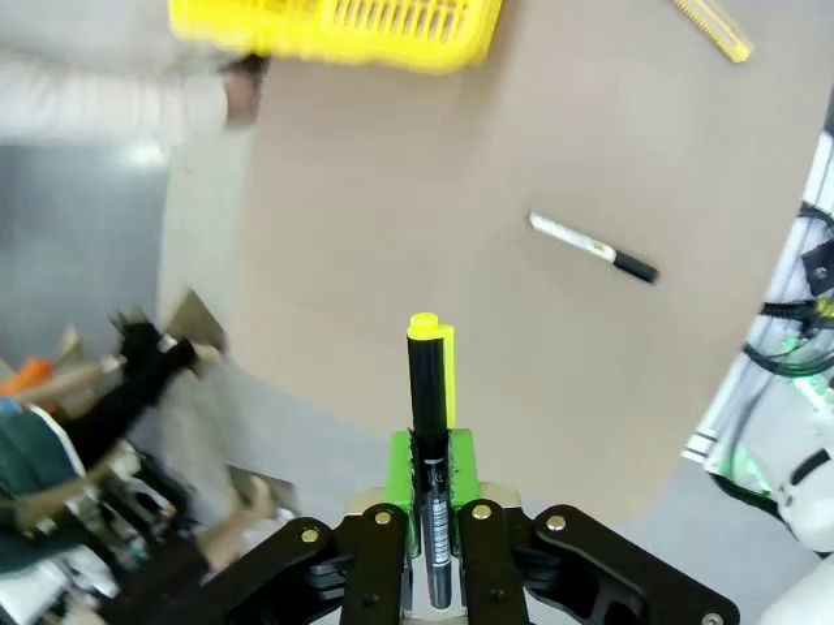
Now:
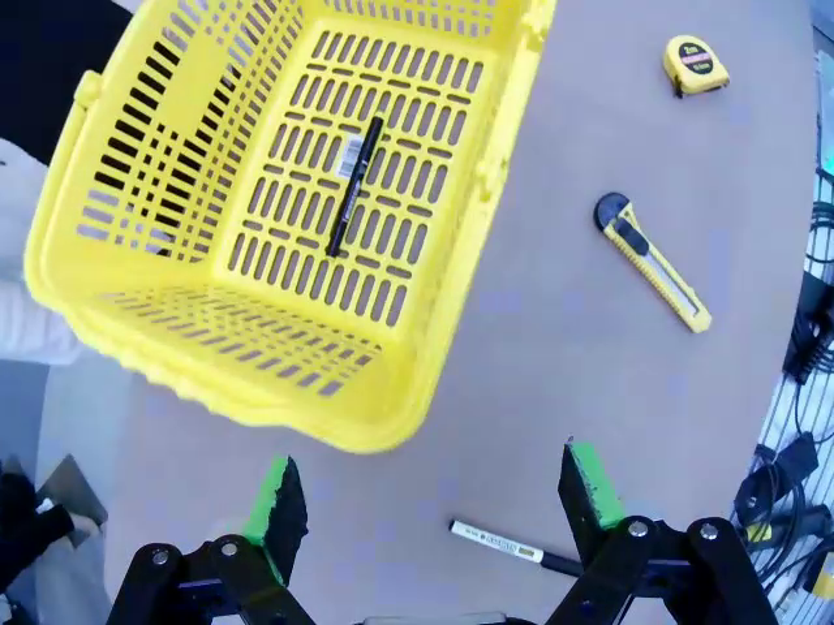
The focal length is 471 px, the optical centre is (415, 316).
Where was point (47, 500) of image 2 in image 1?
[171, 340]
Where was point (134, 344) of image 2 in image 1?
[266, 38]
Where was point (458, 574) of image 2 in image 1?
[538, 272]
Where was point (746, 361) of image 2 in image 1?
[788, 97]
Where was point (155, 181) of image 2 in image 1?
out of view
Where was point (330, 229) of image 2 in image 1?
out of view
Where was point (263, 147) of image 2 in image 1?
out of view
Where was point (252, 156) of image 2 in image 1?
out of view
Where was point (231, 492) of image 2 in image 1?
[342, 211]
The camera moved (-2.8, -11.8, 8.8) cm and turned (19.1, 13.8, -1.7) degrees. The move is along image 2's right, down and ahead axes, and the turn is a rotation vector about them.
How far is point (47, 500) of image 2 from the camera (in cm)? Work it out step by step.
In image 1: (171, 340)
Lens distortion: too large to triangulate
Estimated depth ~ 136.0 cm
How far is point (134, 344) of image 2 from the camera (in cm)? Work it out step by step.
In image 1: (266, 38)
Lens distortion: too large to triangulate
Estimated depth ~ 21.2 cm
